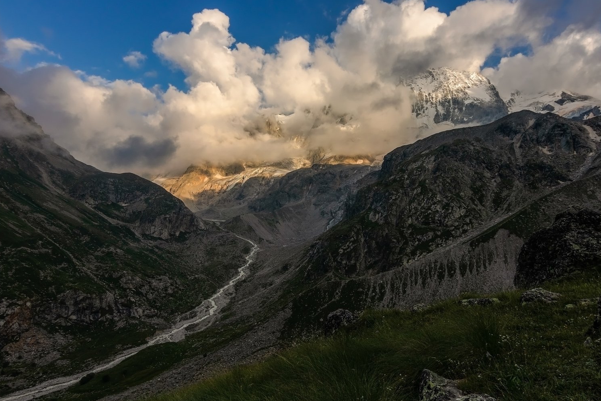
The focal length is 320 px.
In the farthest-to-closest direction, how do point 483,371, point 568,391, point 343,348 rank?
point 343,348, point 483,371, point 568,391

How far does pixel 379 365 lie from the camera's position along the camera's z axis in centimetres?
710

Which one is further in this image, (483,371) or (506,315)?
(506,315)

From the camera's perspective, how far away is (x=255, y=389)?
730 cm

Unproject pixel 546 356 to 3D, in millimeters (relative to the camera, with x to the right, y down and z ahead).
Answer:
(5546, 3526, 6536)

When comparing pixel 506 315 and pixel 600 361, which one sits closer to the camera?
pixel 600 361

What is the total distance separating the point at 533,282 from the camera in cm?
2324

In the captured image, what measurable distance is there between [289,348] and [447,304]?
9.39m

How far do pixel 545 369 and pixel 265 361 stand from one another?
7980 millimetres

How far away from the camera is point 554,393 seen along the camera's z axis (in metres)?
4.79

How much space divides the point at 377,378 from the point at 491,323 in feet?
11.2

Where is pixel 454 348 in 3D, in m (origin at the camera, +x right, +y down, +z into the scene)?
(3.74, 3.59, 7.20)

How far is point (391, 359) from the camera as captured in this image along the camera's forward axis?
7243 mm

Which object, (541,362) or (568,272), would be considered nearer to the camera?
(541,362)

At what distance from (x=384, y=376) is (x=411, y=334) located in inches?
132

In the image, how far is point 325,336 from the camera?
528 inches

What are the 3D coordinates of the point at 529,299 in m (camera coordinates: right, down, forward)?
(9.67, 4.19, 12.43)

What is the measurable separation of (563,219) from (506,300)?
20.2 metres

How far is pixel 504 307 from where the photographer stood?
1259 centimetres

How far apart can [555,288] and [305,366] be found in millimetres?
14560

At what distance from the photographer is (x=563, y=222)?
26.9 meters

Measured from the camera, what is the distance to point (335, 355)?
748 centimetres

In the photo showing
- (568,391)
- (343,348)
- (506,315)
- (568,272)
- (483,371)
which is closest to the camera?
(568,391)
